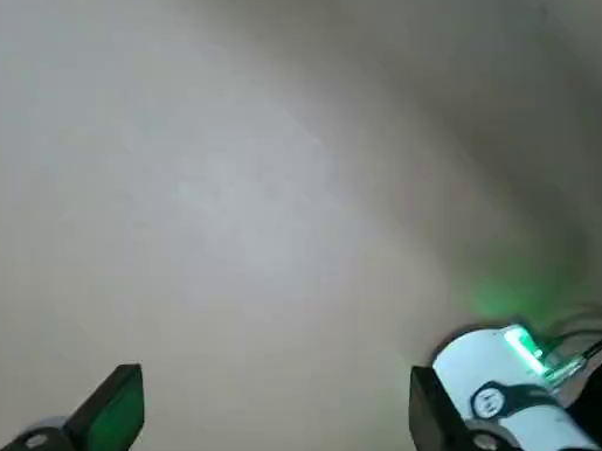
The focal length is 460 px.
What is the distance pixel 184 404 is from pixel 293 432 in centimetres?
17.3

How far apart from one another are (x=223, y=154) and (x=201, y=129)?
3.8 centimetres

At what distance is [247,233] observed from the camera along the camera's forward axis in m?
0.57

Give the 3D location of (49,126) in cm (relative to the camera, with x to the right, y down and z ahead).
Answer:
(-27.3, -10.7, 49.1)

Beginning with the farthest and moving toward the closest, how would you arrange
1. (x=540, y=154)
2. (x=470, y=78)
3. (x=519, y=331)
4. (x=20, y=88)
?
(x=519, y=331) > (x=540, y=154) > (x=470, y=78) > (x=20, y=88)

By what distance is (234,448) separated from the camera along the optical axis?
682 millimetres

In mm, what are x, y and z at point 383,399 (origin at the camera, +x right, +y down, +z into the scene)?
(126, 265, 689)

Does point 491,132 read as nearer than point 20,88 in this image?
No

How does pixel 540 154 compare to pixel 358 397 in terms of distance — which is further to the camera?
pixel 358 397

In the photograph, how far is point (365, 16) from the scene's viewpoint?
1.635ft

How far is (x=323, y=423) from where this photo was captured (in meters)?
0.69

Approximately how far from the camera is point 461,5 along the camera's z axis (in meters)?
0.51

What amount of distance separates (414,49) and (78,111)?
38.0cm

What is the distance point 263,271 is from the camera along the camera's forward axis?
23.12 inches

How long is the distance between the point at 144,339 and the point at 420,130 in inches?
17.46

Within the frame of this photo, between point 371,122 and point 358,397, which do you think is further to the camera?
point 358,397

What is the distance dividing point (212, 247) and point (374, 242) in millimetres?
209

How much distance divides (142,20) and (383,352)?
52.5 cm

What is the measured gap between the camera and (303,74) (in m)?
0.51

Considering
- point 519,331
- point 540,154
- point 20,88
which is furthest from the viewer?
point 519,331

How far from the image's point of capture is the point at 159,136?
511 millimetres

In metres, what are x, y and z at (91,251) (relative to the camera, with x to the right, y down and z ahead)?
(-0.252, 0.032, 0.546)

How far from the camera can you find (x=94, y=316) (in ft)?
1.89
